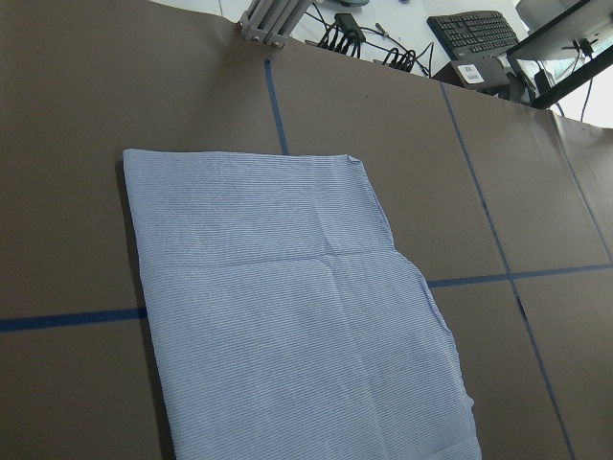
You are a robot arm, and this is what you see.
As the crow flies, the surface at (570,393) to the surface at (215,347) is 60.0 centimeters.
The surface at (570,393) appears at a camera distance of 71.1 centimeters.
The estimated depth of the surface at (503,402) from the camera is 62.0 centimeters.
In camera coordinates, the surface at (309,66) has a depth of 67.7 centimeters.
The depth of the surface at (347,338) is 51.8 centimeters.
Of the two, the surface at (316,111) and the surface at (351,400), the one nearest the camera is the surface at (351,400).
